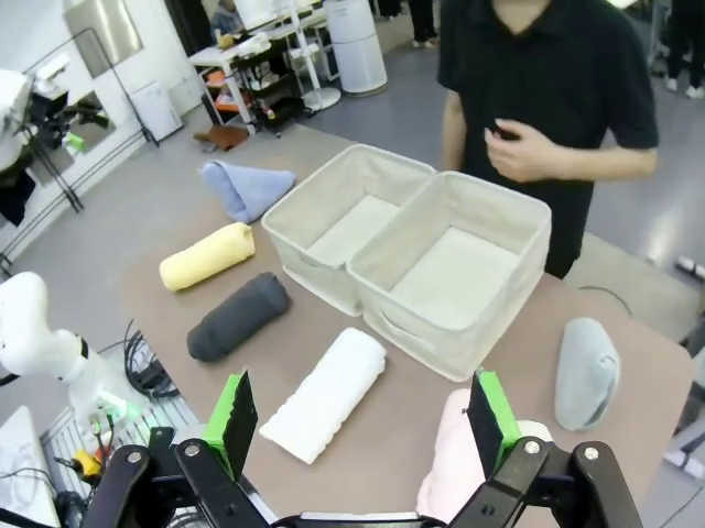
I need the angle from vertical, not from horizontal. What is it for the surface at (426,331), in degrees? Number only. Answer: 1
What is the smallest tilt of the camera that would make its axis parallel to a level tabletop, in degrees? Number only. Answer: 47
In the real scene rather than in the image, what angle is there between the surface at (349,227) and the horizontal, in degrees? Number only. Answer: 0
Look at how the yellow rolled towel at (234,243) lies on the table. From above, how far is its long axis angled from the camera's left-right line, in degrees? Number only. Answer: 25
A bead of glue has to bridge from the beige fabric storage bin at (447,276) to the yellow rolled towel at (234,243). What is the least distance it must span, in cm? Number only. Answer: 30.1
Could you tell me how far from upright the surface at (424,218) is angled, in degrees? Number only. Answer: 3
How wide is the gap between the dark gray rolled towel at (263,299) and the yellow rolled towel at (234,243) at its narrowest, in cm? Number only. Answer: 12.7
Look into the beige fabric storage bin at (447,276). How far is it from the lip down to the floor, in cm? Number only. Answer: 14.2
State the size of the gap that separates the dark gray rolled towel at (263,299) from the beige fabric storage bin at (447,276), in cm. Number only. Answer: 14.0
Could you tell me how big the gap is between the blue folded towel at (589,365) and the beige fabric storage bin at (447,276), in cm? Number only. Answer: 8.3
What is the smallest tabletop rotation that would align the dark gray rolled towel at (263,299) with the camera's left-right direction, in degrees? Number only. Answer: 41
